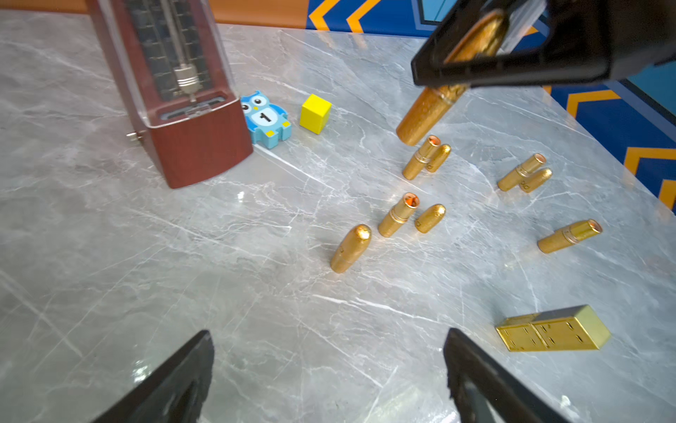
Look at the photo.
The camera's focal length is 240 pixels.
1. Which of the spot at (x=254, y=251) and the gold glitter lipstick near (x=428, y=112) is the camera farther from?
the spot at (x=254, y=251)
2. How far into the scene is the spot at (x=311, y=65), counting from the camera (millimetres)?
388 mm
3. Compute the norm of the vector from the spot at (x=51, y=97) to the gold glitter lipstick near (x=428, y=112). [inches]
14.7 in
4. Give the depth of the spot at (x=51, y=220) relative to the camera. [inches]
7.7 in
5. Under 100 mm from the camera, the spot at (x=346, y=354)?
no
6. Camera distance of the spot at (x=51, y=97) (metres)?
0.249 m
